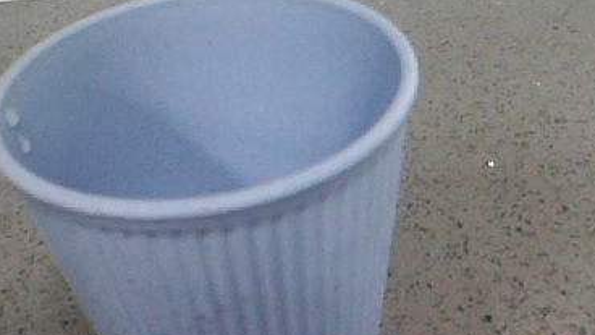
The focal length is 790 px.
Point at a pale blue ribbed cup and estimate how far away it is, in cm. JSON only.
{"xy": [201, 141], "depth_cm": 20.0}
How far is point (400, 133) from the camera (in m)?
0.139
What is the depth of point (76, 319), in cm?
25.8
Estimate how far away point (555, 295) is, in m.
0.249
